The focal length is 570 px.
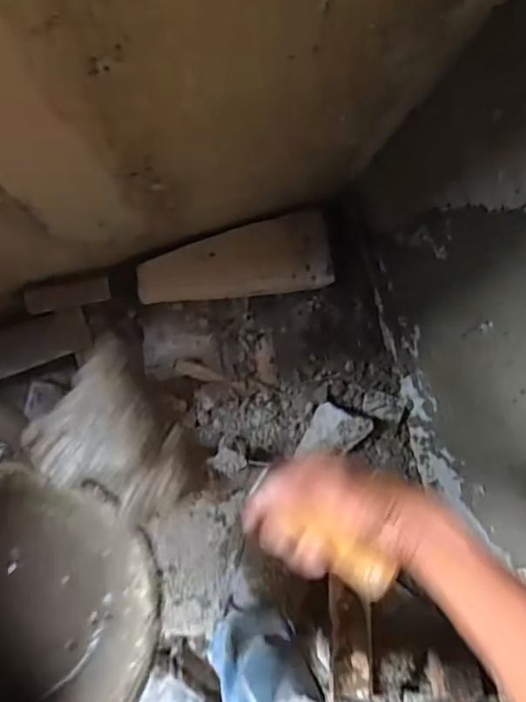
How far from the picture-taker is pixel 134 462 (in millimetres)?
392

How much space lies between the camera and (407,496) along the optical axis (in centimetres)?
43.0

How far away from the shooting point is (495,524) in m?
0.84

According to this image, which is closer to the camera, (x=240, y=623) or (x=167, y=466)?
(x=167, y=466)

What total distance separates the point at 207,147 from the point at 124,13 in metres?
0.32

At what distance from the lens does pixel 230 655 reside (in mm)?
765

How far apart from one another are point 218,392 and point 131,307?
22.3 centimetres

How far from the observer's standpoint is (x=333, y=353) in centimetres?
105.7

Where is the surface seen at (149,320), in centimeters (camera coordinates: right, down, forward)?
(-21.1, -5.6, 105.2)

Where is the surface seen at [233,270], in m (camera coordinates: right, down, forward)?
(-0.051, -0.140, 0.985)

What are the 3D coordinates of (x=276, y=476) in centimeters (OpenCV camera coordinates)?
(1.0, 9.7, 43.5)

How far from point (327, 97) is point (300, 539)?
1.479ft

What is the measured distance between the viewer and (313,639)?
1.08 m

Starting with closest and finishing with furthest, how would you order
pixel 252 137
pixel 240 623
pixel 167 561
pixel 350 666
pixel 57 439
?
pixel 57 439, pixel 252 137, pixel 240 623, pixel 167 561, pixel 350 666

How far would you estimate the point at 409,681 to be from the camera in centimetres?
104.0

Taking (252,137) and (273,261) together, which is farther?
(273,261)

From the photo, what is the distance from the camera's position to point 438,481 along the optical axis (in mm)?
1026

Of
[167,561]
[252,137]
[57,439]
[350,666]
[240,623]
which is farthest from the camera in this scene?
[350,666]

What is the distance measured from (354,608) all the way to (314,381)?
434 millimetres

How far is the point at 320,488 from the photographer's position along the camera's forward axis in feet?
1.38

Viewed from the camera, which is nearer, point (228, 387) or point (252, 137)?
point (252, 137)

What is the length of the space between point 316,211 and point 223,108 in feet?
1.44

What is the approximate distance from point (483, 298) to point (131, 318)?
0.61 meters
